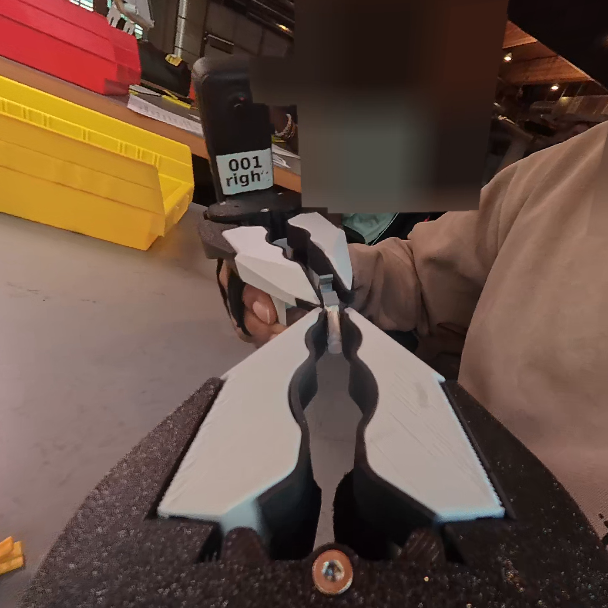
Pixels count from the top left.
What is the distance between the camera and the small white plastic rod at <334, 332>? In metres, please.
approximately 0.138 metres
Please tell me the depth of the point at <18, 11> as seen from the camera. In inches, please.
approximately 24.0 inches
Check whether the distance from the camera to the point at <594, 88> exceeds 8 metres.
no
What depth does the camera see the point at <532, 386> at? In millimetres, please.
approximately 232 millimetres
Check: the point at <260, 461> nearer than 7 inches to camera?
yes
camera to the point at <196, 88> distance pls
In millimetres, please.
approximately 238 millimetres
